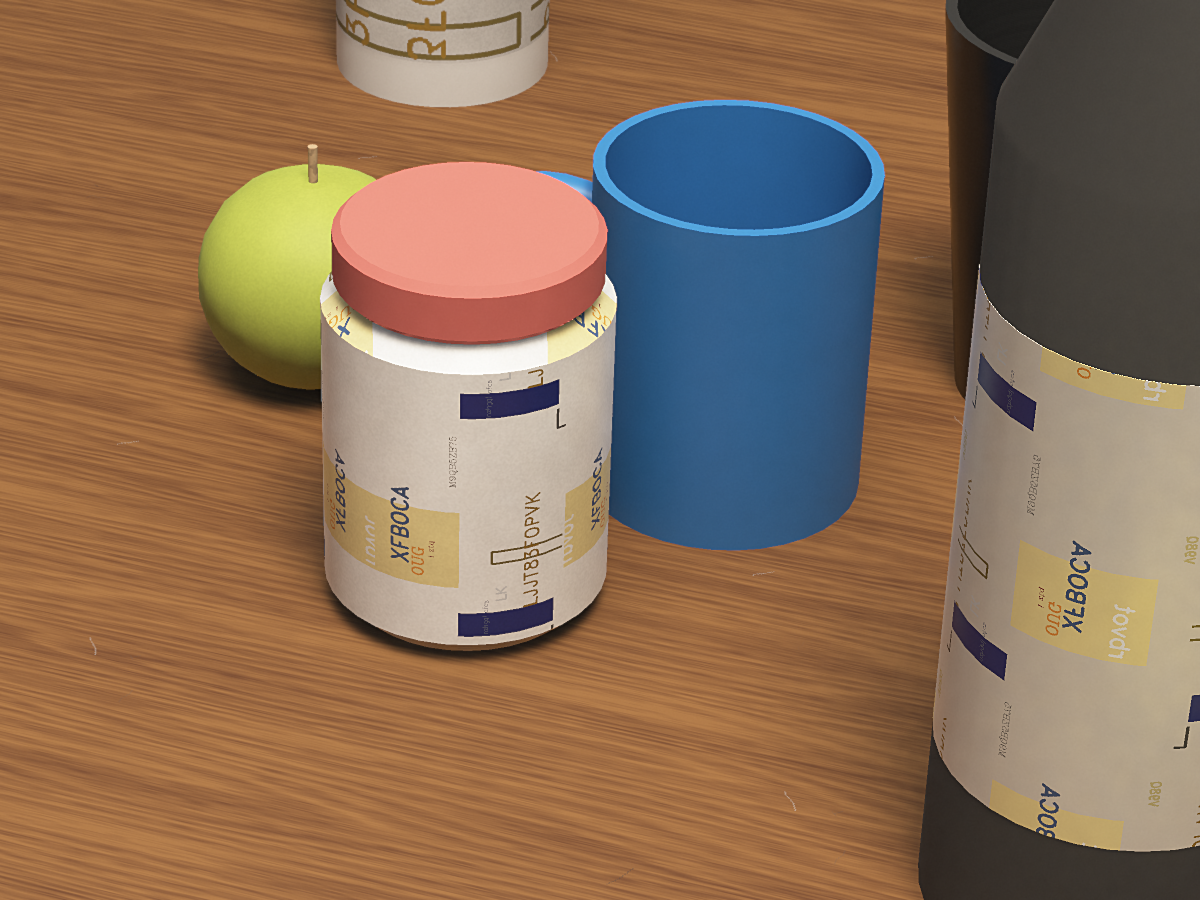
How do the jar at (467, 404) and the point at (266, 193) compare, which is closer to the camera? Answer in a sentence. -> Of the jar at (467, 404) and the point at (266, 193), the camera is closer to the jar at (467, 404).
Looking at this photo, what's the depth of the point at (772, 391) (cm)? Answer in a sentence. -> The estimated depth of the point at (772, 391) from the camera is 82.2 centimetres.
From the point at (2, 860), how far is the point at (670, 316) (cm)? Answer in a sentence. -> The 3D distance between the point at (2, 860) and the point at (670, 316) comes to 20.5 centimetres.
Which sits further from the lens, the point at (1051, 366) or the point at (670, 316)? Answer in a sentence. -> Of the point at (670, 316) and the point at (1051, 366), the one farther from the camera is the point at (670, 316).
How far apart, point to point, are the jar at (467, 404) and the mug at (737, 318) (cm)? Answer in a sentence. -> A straight line from the jar at (467, 404) to the mug at (737, 318) would be 8.1 centimetres long.
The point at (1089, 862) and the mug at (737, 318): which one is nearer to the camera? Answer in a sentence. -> Of the two, the point at (1089, 862) and the mug at (737, 318), the one nearest the camera is the point at (1089, 862).
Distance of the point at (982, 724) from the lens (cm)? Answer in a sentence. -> Looking through the camera, the point at (982, 724) is about 69.0 centimetres away.
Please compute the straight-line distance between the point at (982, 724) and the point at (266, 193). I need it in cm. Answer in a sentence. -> The distance from the point at (982, 724) to the point at (266, 193) is 27.9 centimetres.
